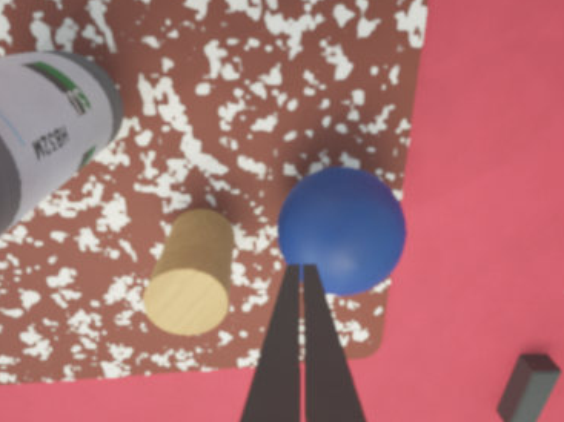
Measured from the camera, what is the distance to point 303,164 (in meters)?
0.189

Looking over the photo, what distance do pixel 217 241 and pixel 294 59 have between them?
0.086m

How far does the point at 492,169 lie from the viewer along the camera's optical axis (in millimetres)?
198

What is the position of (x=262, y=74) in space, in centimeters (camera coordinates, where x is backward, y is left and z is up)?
(-17.0, 0.8, 5.9)

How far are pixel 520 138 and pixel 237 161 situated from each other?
5.58 inches

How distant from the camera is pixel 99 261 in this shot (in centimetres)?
20.6

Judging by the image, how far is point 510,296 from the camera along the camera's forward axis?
236 mm

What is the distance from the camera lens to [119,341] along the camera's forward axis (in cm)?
22.9

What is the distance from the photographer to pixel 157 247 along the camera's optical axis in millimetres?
204

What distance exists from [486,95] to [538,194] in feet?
0.219

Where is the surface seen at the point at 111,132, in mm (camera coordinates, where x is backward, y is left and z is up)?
(-163, 69, 32)

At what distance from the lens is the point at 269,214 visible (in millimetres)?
199

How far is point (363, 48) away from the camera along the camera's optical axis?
0.167m
